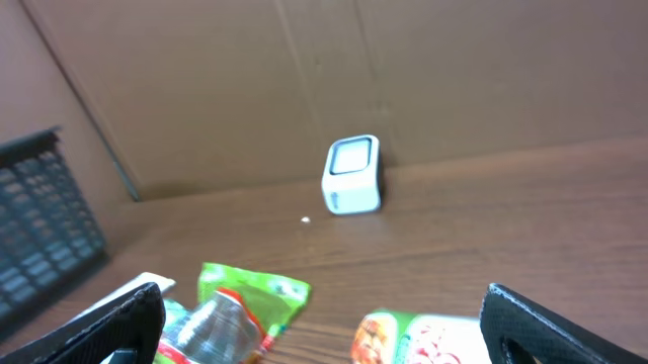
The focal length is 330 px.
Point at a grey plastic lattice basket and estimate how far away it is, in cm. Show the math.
Pixel: (51, 233)
Endpoints: (52, 129), (52, 286)
Size in the image = 286 - 129 = 157 px
True size: about 27.5 cm
Depth = focal length * true size / size in the image = 330 * 27.5 / 157 = 57.8 cm
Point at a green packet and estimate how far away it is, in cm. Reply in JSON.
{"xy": [401, 338], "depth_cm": 22.1}
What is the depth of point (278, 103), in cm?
68.3
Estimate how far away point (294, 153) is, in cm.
72.8
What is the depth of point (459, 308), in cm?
31.6
